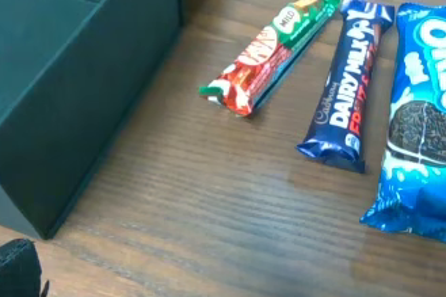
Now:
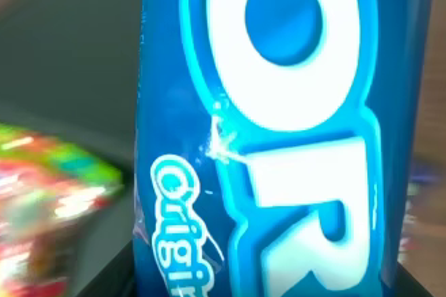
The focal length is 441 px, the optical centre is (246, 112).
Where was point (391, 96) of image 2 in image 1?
moved
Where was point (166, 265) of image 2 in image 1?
moved
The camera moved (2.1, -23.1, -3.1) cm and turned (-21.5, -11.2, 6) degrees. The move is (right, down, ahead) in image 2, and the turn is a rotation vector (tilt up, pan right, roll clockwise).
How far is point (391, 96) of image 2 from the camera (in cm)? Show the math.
Match in image 1: it moved, so can't triangulate
Depth by eye ≈ 6.6 cm
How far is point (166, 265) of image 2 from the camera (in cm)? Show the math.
Match in image 1: it moved, so can't triangulate
Depth by eye ≈ 7.0 cm
